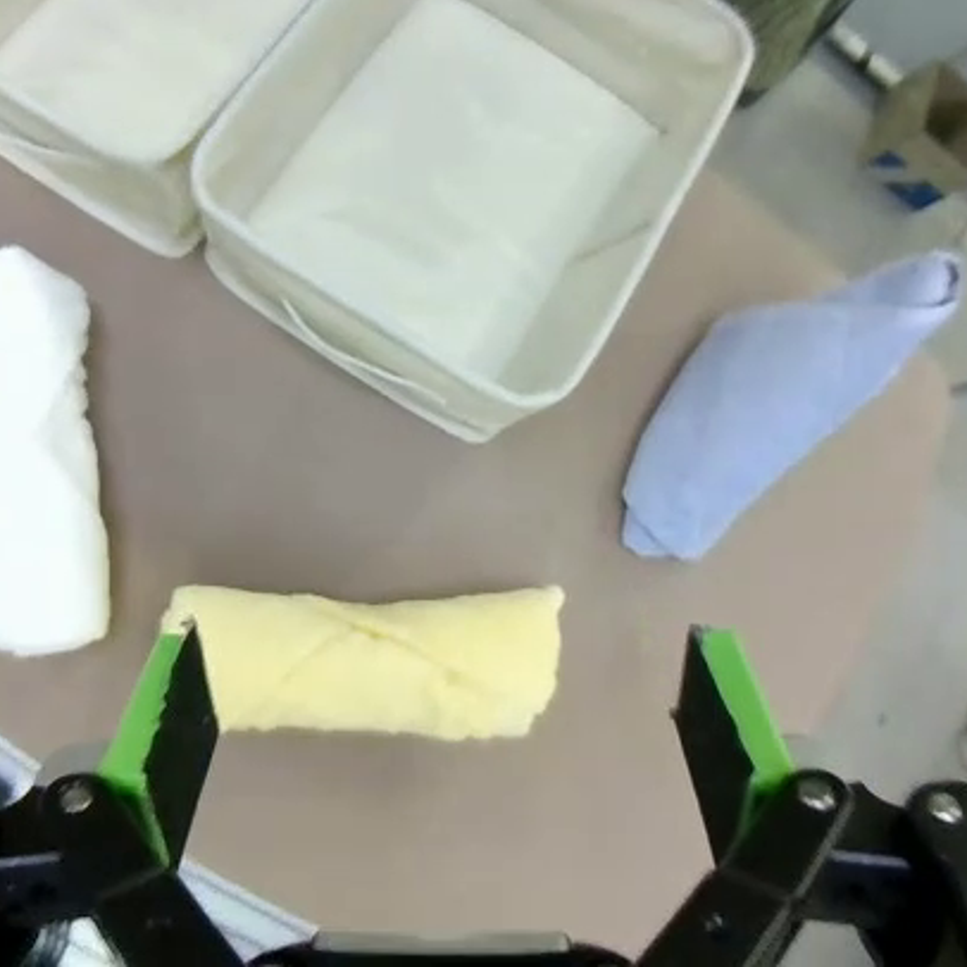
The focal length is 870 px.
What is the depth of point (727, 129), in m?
1.677
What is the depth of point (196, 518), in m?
0.509
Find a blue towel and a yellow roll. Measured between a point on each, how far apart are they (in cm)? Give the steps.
Blue towel: pixel (777, 377), depth ≈ 47.9 cm
Yellow roll: pixel (456, 668), depth ≈ 44.9 cm
Difference in the image plane ≈ 24.6 cm
Depth difference = 47.9 - 44.9 = 3.0 cm
Straight-line distance = √(difference in the image plane² + depth difference²) = √(24.6² + 3.0²) = 24.8 cm
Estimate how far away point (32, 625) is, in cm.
41.5
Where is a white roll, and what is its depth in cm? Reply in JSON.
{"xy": [32, 537], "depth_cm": 41.8}
